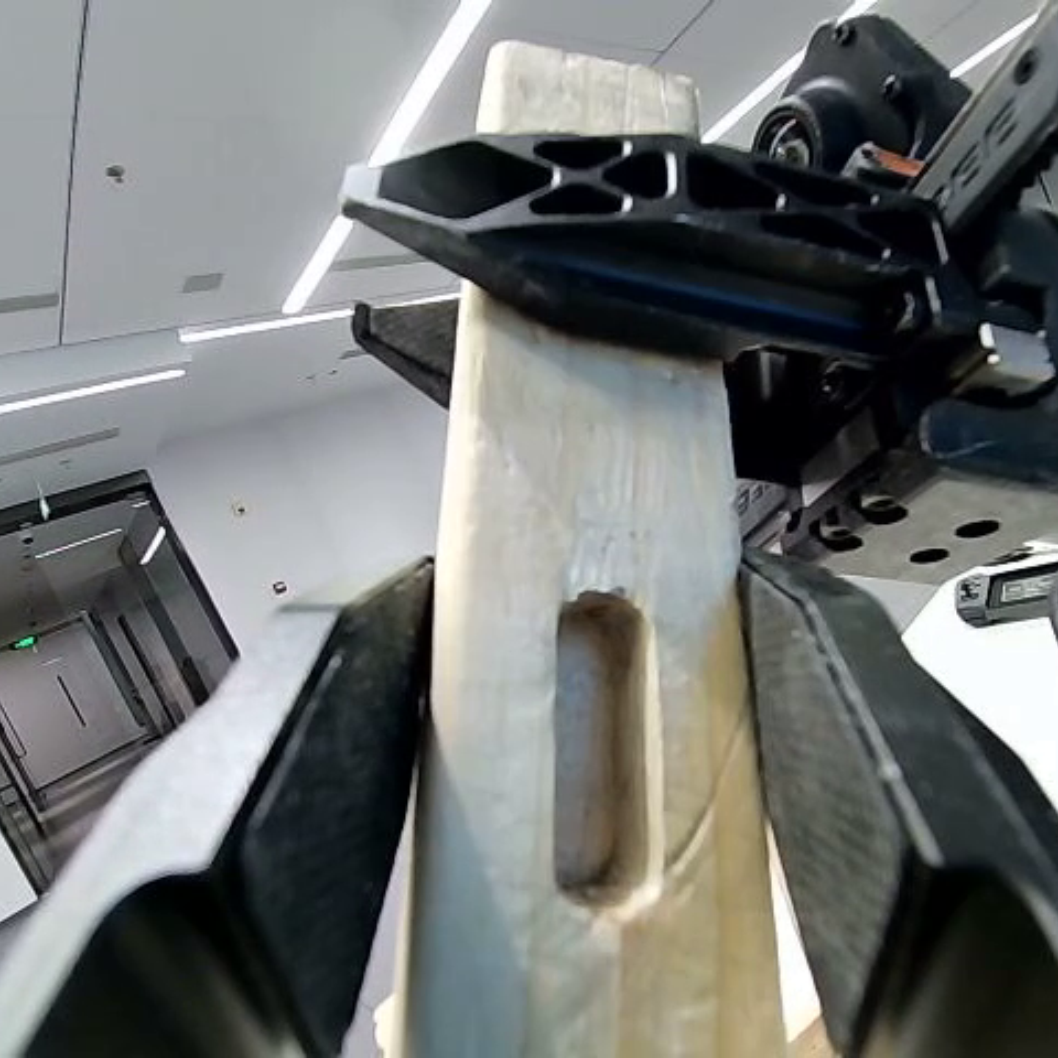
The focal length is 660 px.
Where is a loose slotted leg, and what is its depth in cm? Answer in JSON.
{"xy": [587, 444], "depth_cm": 8.8}
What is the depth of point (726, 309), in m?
0.092
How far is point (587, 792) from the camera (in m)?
0.078
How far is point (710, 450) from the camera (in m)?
0.092
